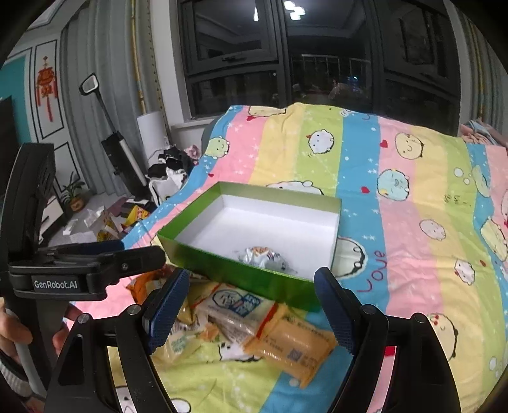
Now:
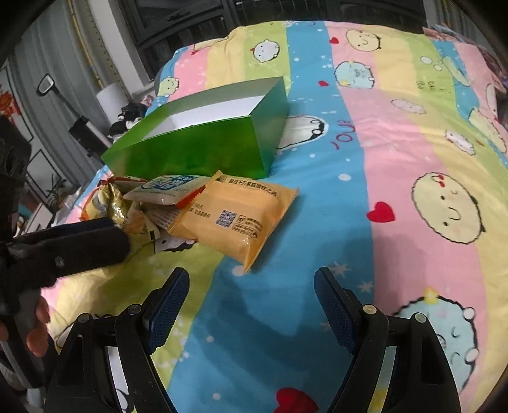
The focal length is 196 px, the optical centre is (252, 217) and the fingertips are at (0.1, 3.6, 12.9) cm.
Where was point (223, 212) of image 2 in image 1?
[293, 349]
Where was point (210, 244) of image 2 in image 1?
[276, 364]
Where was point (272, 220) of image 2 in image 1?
[323, 358]
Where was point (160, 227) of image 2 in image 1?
[230, 339]
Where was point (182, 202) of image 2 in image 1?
[258, 334]
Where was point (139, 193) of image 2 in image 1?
[216, 312]
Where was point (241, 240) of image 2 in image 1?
[304, 370]
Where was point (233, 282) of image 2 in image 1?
[290, 390]
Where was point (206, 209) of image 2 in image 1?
[279, 344]
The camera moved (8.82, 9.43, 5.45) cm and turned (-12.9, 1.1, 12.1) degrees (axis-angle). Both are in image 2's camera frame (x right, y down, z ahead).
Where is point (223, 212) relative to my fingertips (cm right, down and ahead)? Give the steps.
Match in image 1: (293, 349)
Lens distortion: too large to triangulate
Estimated depth ≈ 14.8 cm
Right of the camera = (x - centre x) · depth / focal length = (223 - 252) · 14.8 / 196 = -2.2 cm
Down from the camera = (y - centre y) · depth / focal length = (212 - 217) · 14.8 / 196 = -0.4 cm
Offset = (right, down, depth) - fingertips = (-2.2, -0.4, 14.8) - (0.1, 3.6, 12.9) = (-2.3, -4.0, 1.9) cm
Between the fingers? no
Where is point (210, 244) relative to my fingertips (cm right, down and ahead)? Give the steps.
Match in image 1: (276, 364)
Lens distortion: too large to triangulate
Estimated depth ≈ 14.3 cm
Right of the camera = (x - centre x) · depth / focal length = (210 - 252) · 14.3 / 196 = -3.1 cm
Down from the camera = (y - centre y) · depth / focal length = (244 - 217) · 14.3 / 196 = 2.0 cm
Offset = (right, down, depth) - fingertips = (-3.1, 2.0, 14.3) - (0.1, 3.6, 12.9) = (-3.2, -1.6, 1.4) cm
Between the fingers? no
